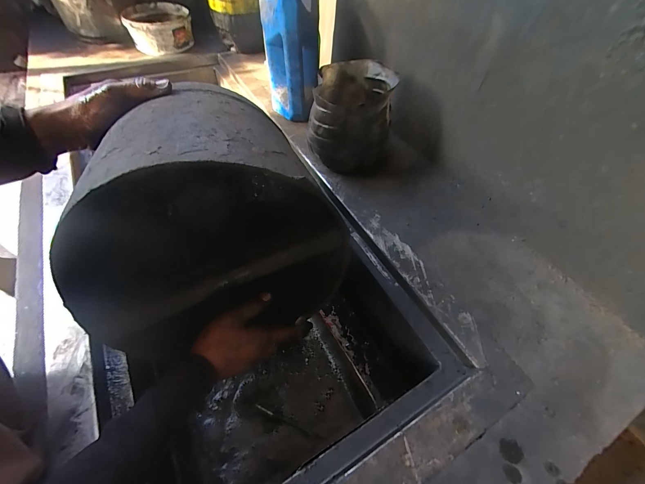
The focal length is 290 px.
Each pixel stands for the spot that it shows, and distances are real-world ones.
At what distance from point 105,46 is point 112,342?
1087 millimetres

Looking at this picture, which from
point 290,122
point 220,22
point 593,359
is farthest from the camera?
point 220,22

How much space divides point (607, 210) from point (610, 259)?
0.229ft

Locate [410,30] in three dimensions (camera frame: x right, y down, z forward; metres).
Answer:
(0.190, -0.459, 0.622)

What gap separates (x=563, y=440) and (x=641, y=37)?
1.512ft

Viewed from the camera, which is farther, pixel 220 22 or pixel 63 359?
pixel 220 22

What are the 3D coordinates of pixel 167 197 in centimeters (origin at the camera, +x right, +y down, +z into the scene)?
(-27.2, -7.8, 50.3)

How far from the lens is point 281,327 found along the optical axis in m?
0.401

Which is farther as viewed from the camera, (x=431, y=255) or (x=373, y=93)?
(x=373, y=93)

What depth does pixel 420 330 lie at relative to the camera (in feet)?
1.470

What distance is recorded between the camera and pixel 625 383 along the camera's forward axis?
14.83 inches

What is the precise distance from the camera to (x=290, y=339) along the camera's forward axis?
1.361 feet

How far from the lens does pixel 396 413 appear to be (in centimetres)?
37.1

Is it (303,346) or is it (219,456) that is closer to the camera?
(219,456)

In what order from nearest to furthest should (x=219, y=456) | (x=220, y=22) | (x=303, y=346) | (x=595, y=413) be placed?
(x=595, y=413) → (x=219, y=456) → (x=303, y=346) → (x=220, y=22)

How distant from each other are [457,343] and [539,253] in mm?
236

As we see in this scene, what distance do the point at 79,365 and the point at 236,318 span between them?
206 mm

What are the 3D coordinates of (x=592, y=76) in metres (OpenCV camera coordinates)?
(0.342, -0.210, 0.364)

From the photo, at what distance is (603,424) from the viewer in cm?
34.6

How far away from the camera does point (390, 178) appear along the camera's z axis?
608 millimetres

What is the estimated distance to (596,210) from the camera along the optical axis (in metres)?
0.412

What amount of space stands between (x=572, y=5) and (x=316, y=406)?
2.217 feet

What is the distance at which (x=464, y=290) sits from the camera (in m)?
0.455
